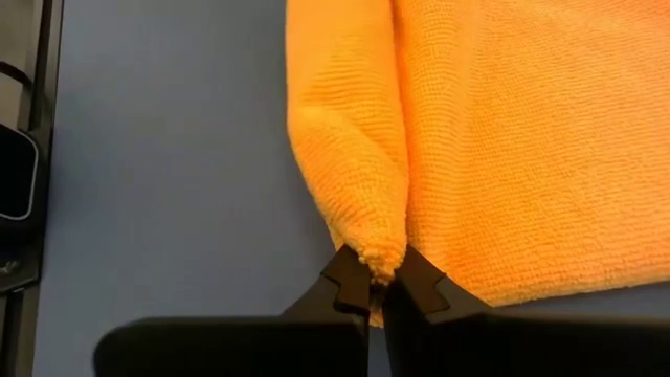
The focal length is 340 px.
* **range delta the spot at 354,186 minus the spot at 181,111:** -0.072 metres.
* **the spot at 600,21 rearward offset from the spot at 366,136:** 0.037 metres.
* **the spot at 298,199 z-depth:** 0.140 metres.
